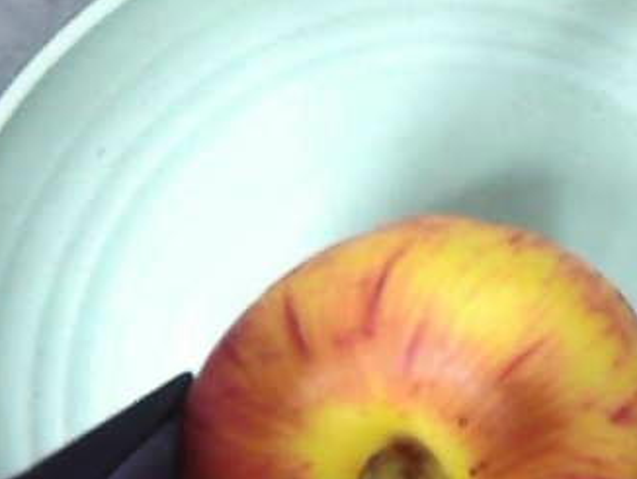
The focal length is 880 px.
- Estimate the distance from the camera to point (313,106). I need it in centimetres. Roughly is fine.
- 19cm
- Between point (339,217) and point (127,378), how far is it (centimetres)? Roughly is fine.
- 5cm
- What's the range from the camera to point (127,378) (centimetres)? Roughly is fine.
- 19cm
- distance camera point (153,235)
I need it in centimetres. Roughly is fine.
- 19cm
- Point (153,235) from point (548,274), distance (centimetres)? Roughly is fine.
- 10cm
- Point (548,274) or point (112,34): which one is nearer the camera?
- point (548,274)
